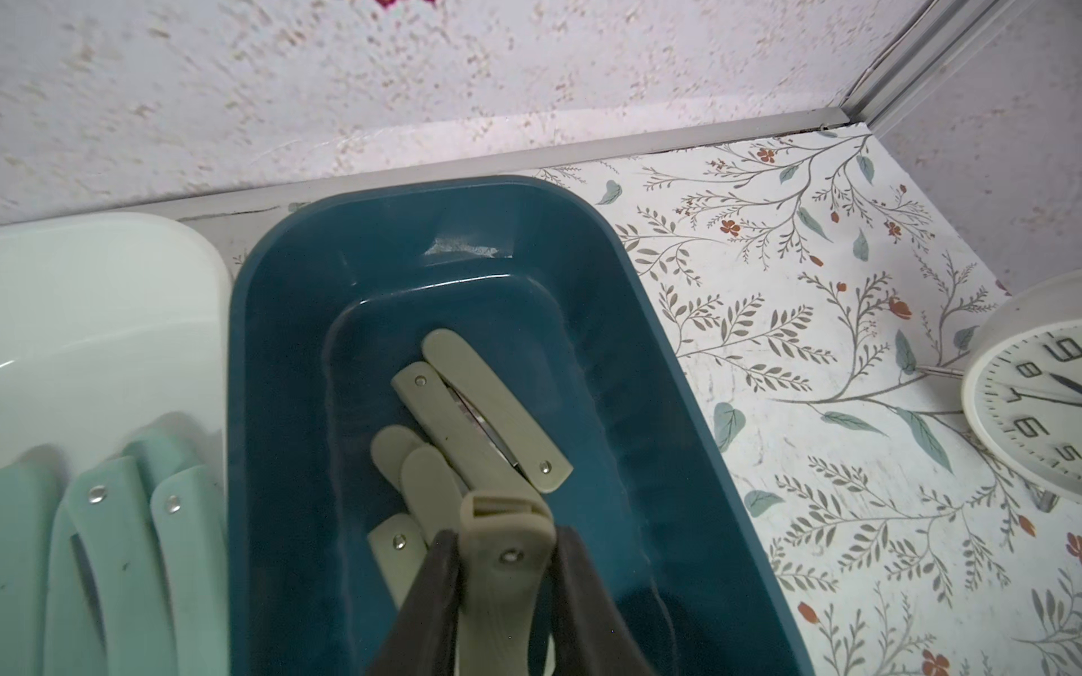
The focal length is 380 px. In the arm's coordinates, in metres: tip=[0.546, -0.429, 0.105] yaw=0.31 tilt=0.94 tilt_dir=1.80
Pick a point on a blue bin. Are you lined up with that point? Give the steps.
Blue bin: pixel (493, 259)
Going straight down, the gripper lands at: (515, 549)
Error right in the picture ≈ -0.005 m
Error up in the picture ≈ 0.136 m
Picture right, in the arm's axes = (cos(yaw), sin(yaw)) = (cos(0.31), sin(0.31)) = (0.952, 0.305)
Picture up, in the arm's axes = (-sin(yaw), cos(yaw)) = (-0.305, 0.952)
Move = error right × picture right + error up × picture up = -0.005 × (0.952, 0.305) + 0.136 × (-0.305, 0.952) = (-0.046, 0.128) m
Goal = tip + move = (0.546, -0.429) + (-0.046, 0.128) = (0.500, -0.301) m
Length of the move = √((-0.046)² + 0.128²) = 0.136 m
Lined up (within 0.02 m)? 0.136 ≥ 0.02, so no
